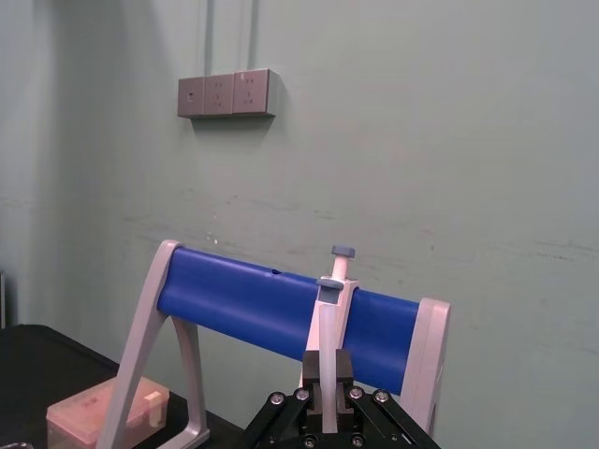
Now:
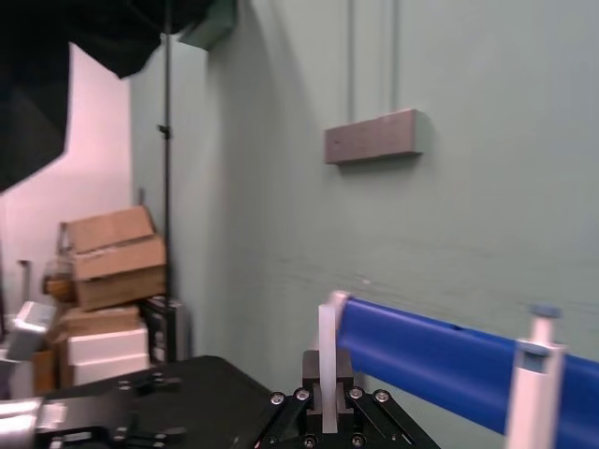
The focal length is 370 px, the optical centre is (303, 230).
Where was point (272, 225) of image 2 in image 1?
[117, 180]
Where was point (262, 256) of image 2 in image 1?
[104, 214]
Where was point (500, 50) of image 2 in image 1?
[348, 26]
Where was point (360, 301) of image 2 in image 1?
[189, 250]
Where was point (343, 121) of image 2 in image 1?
[199, 72]
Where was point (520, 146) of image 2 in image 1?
[358, 119]
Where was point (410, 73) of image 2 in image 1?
[269, 32]
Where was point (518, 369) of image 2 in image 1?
[316, 302]
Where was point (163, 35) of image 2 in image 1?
out of view
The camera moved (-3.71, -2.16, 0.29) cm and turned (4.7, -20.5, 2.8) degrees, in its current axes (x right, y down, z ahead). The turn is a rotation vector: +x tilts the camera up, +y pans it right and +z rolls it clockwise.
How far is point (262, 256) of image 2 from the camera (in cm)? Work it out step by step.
Same point in image 1: (104, 214)
Lens distortion: small
Without the rotation = (104, 214) rotated by (-4.7, 20.5, -2.8) degrees = (253, 250)
Parallax in x = 253 - 262 = -9 px, too small to triangulate
Depth: about 125.0 cm
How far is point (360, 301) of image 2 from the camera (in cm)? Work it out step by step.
Same point in image 1: (189, 250)
Lens distortion: small
Without the rotation = (189, 250) rotated by (-4.7, 20.5, -2.8) degrees = (326, 282)
Parallax in x = 326 - 360 = -34 px
Pixels from centre = 326 - 303 = 23 px
Depth = (focal length * move right - pixels from centre * move ahead) / parallax = (370 * (-3.71) - 23 * 0.29) / (-34) = (-1372.7 - 6.67) / (-34) = -1379.37 / (-34) = 40.6 cm
